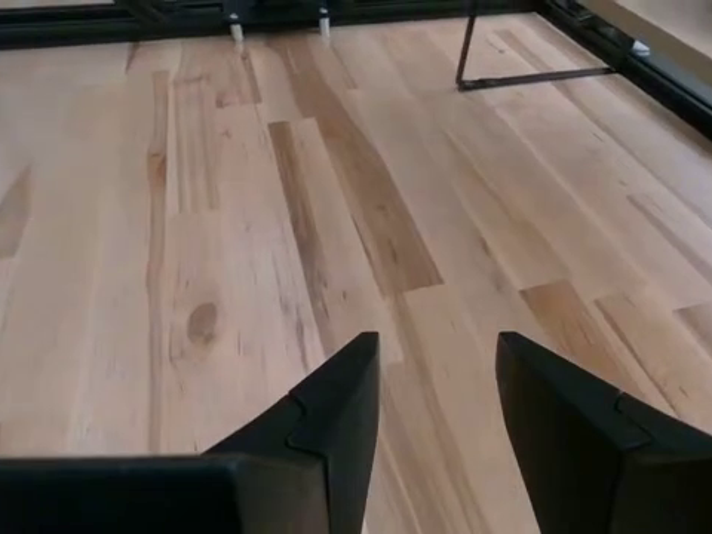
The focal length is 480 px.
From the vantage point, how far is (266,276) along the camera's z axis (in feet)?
1.060

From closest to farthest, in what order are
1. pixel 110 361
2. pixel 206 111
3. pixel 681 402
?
pixel 681 402, pixel 110 361, pixel 206 111

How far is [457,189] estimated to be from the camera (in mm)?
384

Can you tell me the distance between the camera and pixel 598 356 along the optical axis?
27.2 cm

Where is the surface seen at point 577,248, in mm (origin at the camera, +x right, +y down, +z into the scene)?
(161, -13, 334)

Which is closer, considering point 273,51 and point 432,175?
point 432,175

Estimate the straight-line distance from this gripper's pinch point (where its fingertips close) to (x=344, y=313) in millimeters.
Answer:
194

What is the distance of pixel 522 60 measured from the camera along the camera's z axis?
1.816ft

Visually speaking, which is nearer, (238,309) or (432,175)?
(238,309)

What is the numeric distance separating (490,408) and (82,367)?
0.741 feet

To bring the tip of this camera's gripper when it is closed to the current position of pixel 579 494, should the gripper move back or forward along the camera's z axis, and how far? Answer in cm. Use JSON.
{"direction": "back", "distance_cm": 4.2}

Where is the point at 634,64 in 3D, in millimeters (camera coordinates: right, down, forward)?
(317, -231, 516)

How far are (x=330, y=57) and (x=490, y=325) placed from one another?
39.7 centimetres

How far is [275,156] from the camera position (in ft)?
1.371

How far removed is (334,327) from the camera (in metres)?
0.293

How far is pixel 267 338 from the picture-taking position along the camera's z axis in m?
0.289

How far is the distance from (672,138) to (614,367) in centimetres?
29.3

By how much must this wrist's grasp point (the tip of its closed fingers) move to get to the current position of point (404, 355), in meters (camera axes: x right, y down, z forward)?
(0.008, 0.033, 0.170)

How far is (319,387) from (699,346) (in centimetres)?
29.4

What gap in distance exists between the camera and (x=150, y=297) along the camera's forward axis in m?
0.313

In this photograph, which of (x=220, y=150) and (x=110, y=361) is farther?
(x=220, y=150)

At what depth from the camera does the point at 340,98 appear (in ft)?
1.599

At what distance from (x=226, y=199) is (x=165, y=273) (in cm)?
8.1

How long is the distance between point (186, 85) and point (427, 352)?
1.284ft

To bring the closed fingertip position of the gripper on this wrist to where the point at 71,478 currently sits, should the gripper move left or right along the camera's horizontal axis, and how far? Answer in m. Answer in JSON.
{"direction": "left", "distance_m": 0.041}

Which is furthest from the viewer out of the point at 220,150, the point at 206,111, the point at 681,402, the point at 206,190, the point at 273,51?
the point at 273,51

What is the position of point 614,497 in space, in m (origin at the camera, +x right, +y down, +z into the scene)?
(0.032, 0.029, 0.056)
